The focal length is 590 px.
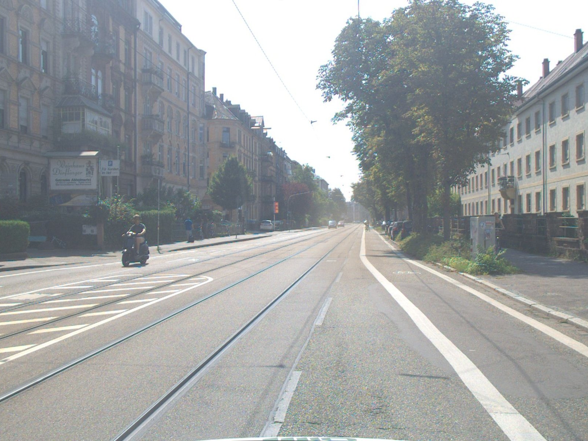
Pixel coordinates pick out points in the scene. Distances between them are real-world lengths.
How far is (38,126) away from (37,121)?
324 mm

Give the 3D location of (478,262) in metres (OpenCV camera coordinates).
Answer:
(5.21, 1.14, 16.96)

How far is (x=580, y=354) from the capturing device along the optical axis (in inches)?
280

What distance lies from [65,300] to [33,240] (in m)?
18.6

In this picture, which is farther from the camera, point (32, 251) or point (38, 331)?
point (32, 251)

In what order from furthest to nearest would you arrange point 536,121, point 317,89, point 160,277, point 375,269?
point 536,121 → point 317,89 → point 375,269 → point 160,277

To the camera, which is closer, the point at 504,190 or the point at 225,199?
the point at 504,190

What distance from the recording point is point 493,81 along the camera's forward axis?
877 inches

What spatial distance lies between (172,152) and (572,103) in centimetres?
3596

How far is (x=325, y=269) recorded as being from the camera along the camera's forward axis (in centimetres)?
1811

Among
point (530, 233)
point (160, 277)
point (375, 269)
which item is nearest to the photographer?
point (160, 277)

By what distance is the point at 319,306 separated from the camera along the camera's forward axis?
10485 mm

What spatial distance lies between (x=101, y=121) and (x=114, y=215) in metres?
11.9

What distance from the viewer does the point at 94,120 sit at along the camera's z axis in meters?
37.0

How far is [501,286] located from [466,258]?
594cm

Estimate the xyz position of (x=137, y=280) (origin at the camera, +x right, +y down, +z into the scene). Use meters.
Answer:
(-4.06, 1.49, 15.33)

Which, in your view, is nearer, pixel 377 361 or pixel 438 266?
pixel 377 361

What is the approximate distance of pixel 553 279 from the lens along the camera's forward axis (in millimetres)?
14528

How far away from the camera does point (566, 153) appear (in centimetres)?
4036

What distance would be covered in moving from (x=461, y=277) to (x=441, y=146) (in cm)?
841

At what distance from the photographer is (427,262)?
70.5 feet

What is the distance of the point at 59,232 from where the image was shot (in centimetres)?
2926

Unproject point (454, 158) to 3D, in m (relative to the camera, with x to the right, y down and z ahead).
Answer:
(6.20, -2.28, 23.17)
